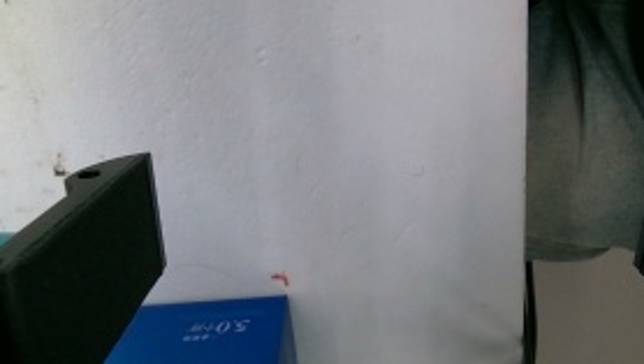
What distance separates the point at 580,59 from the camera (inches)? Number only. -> 14.0
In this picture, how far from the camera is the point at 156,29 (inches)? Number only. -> 10.2
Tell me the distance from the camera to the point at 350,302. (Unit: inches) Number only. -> 12.2
